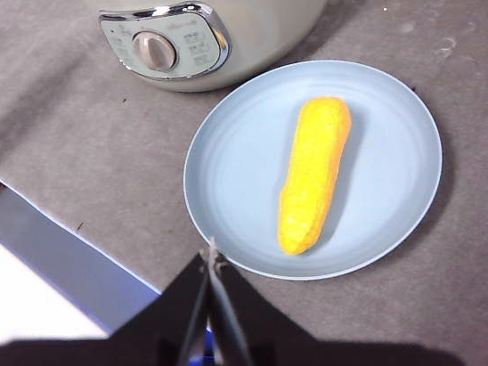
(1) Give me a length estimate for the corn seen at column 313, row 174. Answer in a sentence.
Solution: In real life, the corn seen at column 313, row 174 is about 128 millimeters long.
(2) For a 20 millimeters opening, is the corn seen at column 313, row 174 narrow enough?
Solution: No.
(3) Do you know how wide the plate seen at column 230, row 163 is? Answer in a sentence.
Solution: From the image, the width of the plate seen at column 230, row 163 is estimated at 199 millimeters.
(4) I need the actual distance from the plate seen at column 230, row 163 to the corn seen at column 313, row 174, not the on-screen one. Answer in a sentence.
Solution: The real-world distance between the plate seen at column 230, row 163 and the corn seen at column 313, row 174 is approximately 90 millimeters.
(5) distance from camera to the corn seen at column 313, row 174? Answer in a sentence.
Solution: The corn seen at column 313, row 174 lies at roughly 297 millimeters from the camera.
